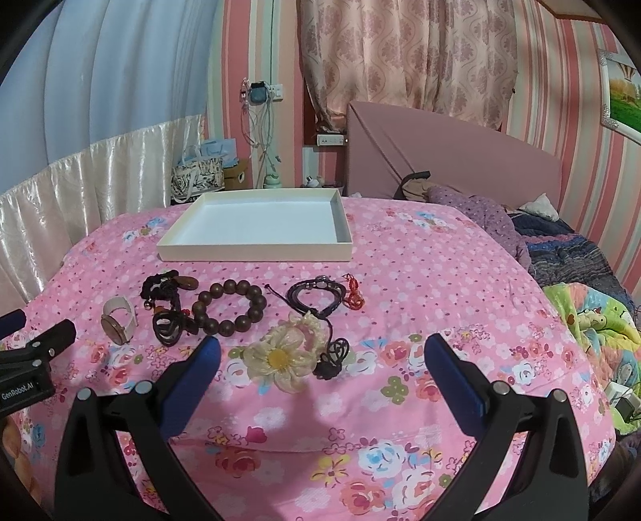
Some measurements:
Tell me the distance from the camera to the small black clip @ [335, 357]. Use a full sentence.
From the lens, the small black clip @ [335, 357] is about 8.7 inches away.
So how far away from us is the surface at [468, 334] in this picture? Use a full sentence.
The surface at [468, 334] appears at a camera distance of 10.3 inches.
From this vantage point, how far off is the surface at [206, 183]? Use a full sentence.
The surface at [206, 183] has a depth from the camera of 35.7 inches.
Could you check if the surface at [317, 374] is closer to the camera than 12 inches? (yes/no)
yes
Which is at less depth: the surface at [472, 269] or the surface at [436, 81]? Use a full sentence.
Measured from the camera, the closer of the surface at [472, 269] and the surface at [436, 81] is the surface at [472, 269].
